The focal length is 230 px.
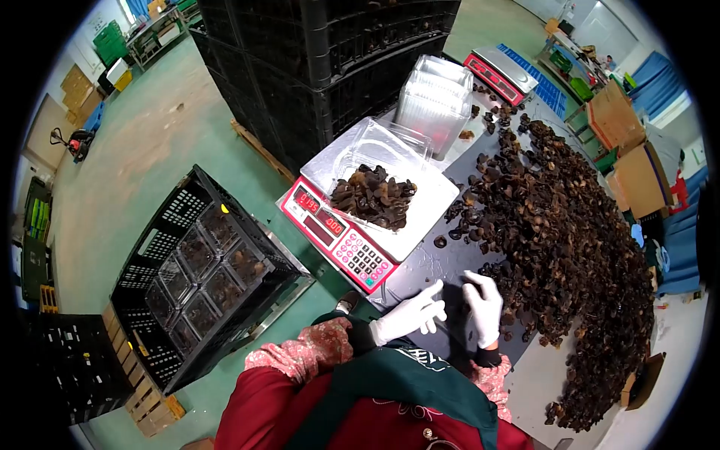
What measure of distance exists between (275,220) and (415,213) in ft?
3.703

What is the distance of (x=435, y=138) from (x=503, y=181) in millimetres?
239

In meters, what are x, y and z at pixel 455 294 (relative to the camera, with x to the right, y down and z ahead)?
(0.231, 0.149, 0.534)

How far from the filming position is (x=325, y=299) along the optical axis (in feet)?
4.088

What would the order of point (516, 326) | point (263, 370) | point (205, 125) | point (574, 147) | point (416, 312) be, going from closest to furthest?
point (263, 370) < point (416, 312) < point (516, 326) < point (574, 147) < point (205, 125)

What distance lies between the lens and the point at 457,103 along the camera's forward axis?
50.6cm

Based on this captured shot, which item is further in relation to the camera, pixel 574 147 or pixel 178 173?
pixel 178 173

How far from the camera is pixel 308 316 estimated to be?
1226 mm

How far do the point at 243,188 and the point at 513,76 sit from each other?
165.7 cm

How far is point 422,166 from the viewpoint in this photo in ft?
1.578

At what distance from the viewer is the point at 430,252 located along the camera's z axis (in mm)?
558

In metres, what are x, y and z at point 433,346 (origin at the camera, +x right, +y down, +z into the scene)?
(0.174, 0.281, 0.510)

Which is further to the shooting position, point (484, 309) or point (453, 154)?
point (453, 154)

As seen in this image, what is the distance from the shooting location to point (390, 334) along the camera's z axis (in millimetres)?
345

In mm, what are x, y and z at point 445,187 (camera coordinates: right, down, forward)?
(181, -105, 480)

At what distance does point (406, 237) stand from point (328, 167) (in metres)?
0.222

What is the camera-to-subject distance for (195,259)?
61.6 cm

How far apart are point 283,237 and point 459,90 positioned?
1.199 m

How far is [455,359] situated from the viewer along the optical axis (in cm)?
50.2

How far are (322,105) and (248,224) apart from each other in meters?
0.427

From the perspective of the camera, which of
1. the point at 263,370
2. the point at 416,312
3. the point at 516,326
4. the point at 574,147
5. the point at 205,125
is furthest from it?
the point at 205,125

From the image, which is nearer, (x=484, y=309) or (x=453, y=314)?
(x=484, y=309)

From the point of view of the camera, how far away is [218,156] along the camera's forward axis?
1.332m
